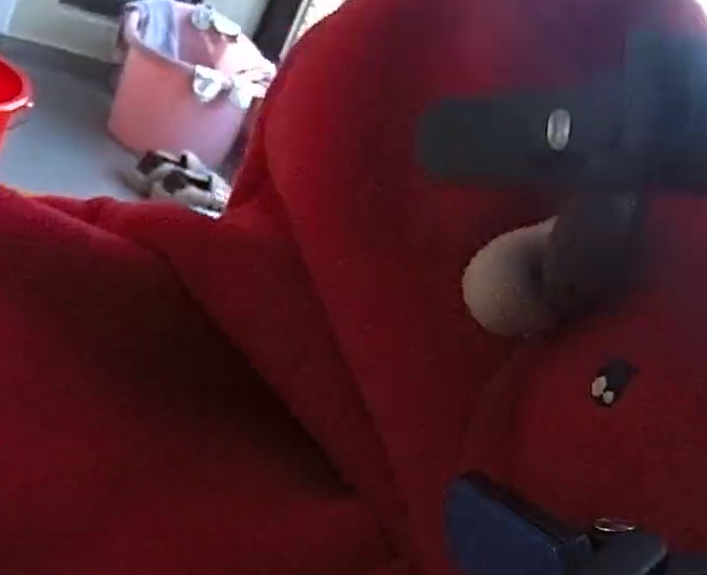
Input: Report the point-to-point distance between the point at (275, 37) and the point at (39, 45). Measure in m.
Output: 0.75
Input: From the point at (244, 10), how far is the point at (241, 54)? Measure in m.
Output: 0.35
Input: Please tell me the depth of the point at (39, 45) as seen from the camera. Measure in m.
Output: 2.20
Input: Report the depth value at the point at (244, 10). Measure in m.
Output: 2.41
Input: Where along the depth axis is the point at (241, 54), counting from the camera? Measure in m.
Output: 2.15
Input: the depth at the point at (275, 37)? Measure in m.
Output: 2.43
